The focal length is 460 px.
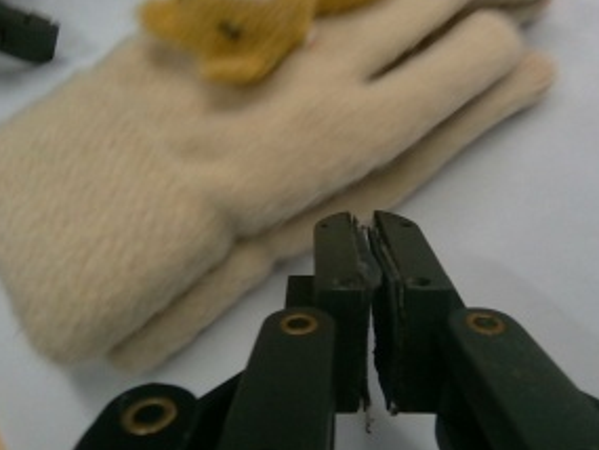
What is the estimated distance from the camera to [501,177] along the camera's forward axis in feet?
0.46

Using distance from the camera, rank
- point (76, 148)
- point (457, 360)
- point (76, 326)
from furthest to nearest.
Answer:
point (76, 148) > point (76, 326) > point (457, 360)

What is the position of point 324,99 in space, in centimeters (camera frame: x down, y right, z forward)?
(-3.5, 0.7, 12.9)

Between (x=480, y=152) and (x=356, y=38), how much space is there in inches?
2.13

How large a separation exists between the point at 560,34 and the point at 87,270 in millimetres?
178

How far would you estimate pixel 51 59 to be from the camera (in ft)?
0.72

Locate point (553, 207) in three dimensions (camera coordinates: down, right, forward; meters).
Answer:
(-0.005, 0.076, 0.132)

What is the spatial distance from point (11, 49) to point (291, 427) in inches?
8.64

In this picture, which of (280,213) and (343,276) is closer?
(343,276)

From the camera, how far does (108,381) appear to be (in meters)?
0.14

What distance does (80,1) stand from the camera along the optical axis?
24.1 centimetres

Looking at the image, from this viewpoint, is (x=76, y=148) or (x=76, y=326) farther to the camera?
(x=76, y=148)

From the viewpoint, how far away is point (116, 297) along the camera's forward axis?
0.386 ft

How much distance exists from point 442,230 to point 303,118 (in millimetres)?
53

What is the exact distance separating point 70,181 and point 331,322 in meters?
0.10

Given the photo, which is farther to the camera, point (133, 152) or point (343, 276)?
point (133, 152)

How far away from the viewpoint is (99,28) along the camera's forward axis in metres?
0.23

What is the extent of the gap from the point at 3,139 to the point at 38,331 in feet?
0.22

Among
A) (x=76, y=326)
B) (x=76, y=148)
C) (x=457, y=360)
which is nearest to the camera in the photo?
(x=457, y=360)

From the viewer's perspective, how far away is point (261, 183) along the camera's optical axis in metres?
0.12

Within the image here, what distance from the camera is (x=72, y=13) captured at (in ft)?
0.77

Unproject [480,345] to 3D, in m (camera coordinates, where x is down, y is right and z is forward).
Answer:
(0.017, 0.025, 0.062)

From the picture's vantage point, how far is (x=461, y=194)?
0.462ft
